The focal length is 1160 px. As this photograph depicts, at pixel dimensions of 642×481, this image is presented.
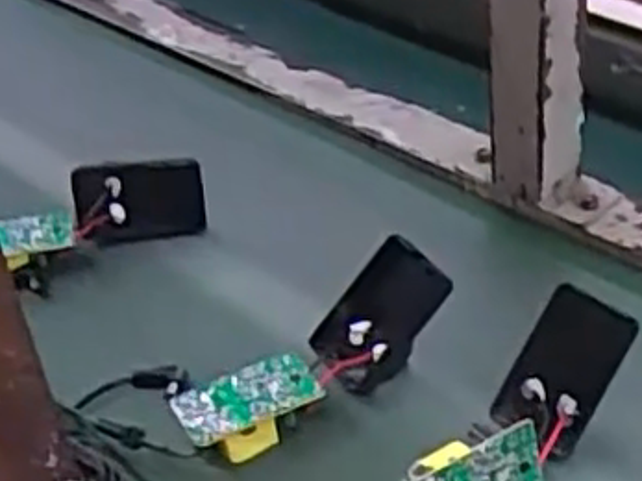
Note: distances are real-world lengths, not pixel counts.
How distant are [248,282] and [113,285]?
0.075 metres

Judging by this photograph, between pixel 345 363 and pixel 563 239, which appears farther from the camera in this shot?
pixel 563 239

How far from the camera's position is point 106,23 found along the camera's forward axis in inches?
39.09

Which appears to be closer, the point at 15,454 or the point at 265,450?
the point at 15,454

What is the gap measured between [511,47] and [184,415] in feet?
0.909

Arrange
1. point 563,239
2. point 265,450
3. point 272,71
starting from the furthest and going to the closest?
point 272,71, point 563,239, point 265,450

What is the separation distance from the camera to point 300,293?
66.1cm

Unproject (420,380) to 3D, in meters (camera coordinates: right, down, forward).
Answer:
(0.051, 0.071, 0.582)

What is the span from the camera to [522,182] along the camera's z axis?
2.237 feet

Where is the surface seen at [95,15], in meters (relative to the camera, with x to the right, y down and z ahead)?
(-0.183, -0.186, 1.003)

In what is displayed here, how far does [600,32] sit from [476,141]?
0.109 metres

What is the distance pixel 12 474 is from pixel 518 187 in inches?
13.35

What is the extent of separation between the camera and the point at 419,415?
0.556 metres

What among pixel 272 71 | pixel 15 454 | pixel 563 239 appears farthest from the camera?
pixel 272 71

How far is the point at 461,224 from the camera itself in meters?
0.687

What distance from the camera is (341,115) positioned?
813 mm

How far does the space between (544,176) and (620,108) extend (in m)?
0.123

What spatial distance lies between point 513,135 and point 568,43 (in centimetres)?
7.5

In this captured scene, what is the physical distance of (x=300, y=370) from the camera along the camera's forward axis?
559 millimetres

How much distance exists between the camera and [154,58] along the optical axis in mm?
930

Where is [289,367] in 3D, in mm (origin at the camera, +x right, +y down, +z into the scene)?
(-14, 61, 562)

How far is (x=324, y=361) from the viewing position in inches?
22.48
